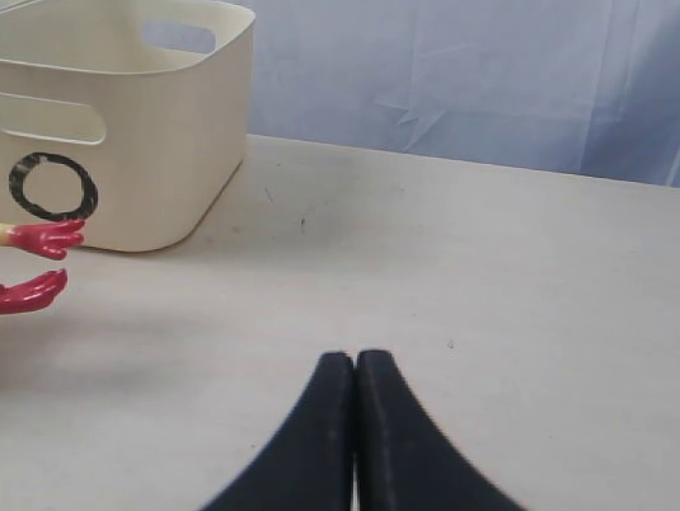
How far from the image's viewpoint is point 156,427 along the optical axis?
1.147ft

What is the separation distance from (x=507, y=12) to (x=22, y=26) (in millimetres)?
490

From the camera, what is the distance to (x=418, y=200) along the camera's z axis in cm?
59.9

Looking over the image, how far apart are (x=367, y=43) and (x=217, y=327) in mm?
458

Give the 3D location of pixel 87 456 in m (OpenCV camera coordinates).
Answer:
(-0.129, 0.103, 0.332)

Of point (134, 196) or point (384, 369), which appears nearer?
point (384, 369)

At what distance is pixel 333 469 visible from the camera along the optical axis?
0.078m

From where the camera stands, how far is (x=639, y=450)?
1.187 feet

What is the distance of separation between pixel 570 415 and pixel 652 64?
1.610 ft

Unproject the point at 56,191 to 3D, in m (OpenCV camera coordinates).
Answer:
(-0.200, -0.046, 0.450)

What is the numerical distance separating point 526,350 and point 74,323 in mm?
299

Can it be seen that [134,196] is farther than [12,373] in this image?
Yes

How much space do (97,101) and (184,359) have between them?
0.170m

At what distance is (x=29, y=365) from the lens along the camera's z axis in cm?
38.1

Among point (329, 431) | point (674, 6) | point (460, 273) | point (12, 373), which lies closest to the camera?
point (329, 431)

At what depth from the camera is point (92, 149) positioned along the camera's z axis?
1.388ft

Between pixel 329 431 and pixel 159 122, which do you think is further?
pixel 159 122

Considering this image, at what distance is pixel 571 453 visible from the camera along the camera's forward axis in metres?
0.356

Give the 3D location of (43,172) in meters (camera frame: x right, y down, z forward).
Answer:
(-0.206, -0.058, 0.442)

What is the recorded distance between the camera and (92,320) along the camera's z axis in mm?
419

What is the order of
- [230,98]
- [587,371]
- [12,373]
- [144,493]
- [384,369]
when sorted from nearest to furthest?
[384,369]
[144,493]
[12,373]
[587,371]
[230,98]

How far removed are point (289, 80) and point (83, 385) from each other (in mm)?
525

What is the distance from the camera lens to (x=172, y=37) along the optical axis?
78.9 centimetres
